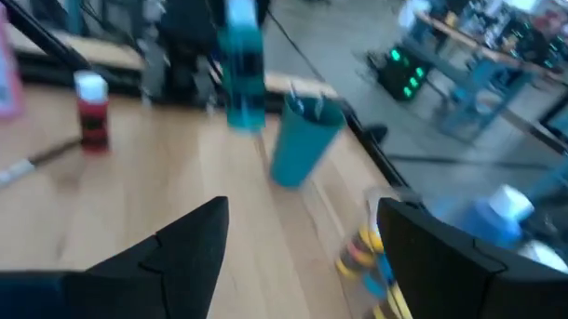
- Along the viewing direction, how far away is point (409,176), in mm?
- About 2257 mm.
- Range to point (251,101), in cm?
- About 23.2 cm.
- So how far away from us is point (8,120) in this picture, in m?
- About 0.372 m.
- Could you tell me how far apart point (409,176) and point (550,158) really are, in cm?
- About 248.6 cm.
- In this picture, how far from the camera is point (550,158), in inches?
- About 138.3 in.
